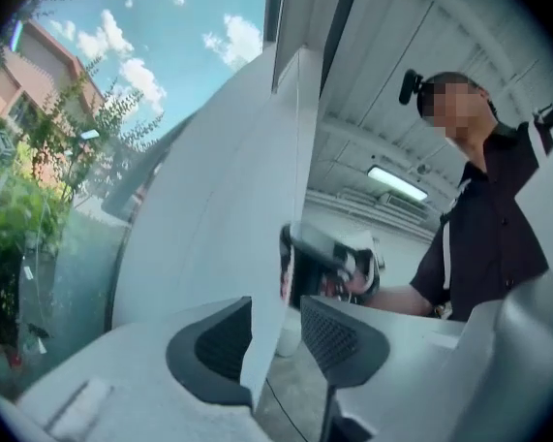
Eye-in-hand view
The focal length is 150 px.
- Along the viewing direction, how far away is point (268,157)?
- 33.5 centimeters.
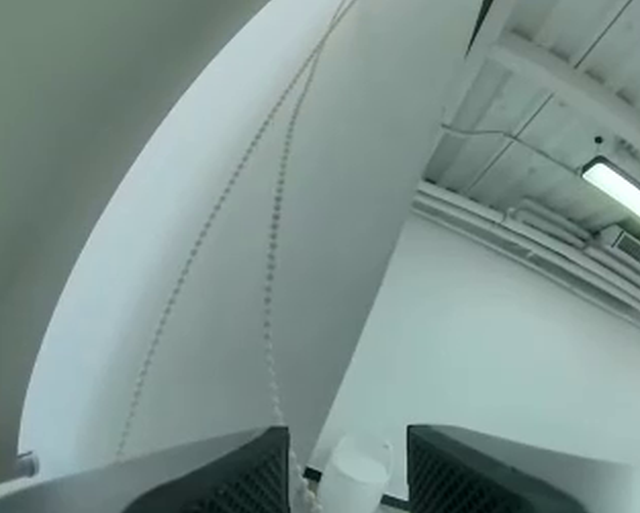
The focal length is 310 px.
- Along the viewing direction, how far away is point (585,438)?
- 221.8 centimeters.
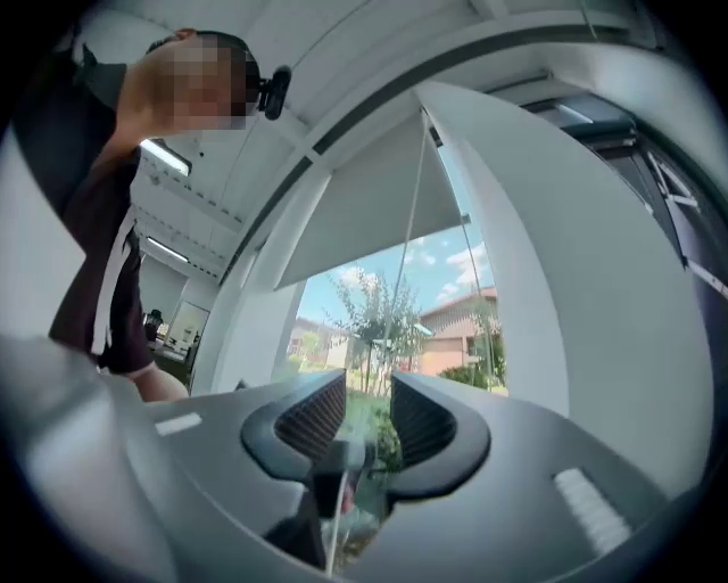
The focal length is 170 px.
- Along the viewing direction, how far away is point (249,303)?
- 61.8 centimeters.
